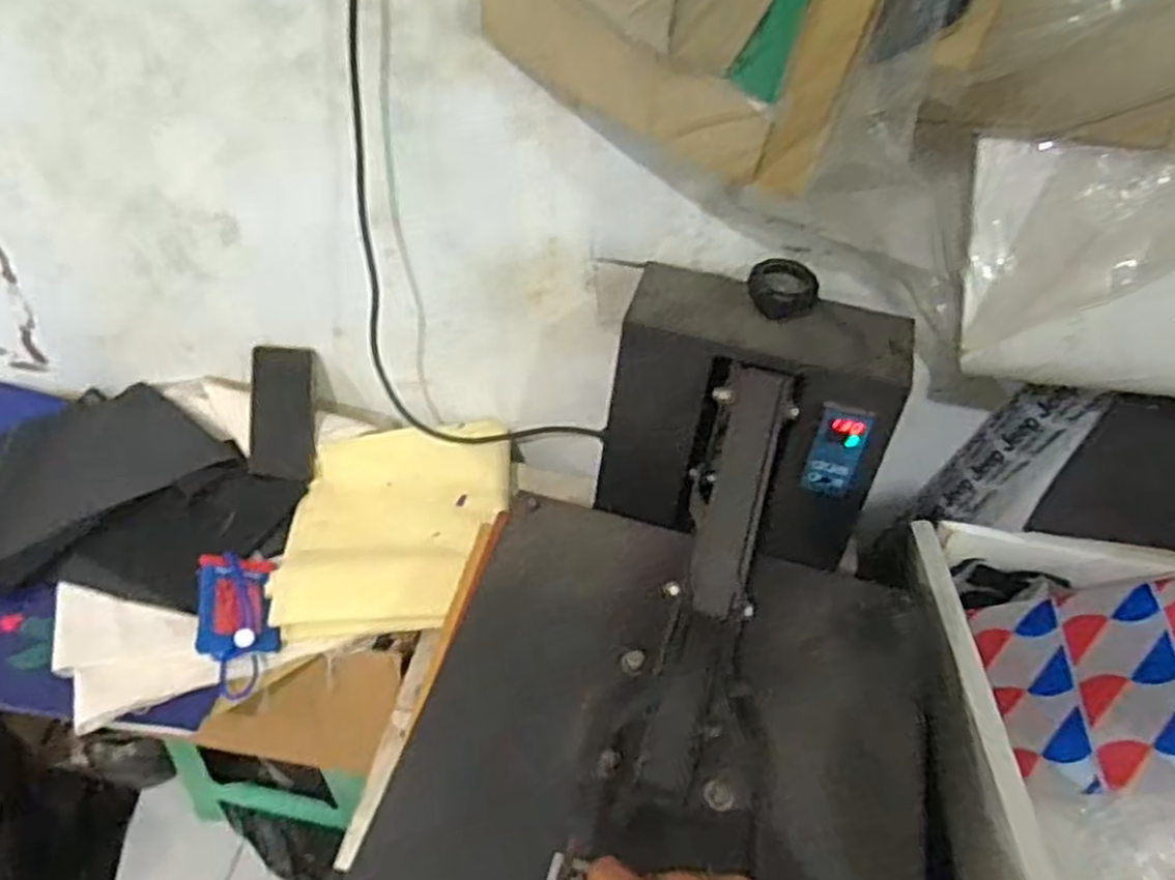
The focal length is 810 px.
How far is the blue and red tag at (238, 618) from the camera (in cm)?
82.5
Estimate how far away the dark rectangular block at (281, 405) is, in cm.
99.7
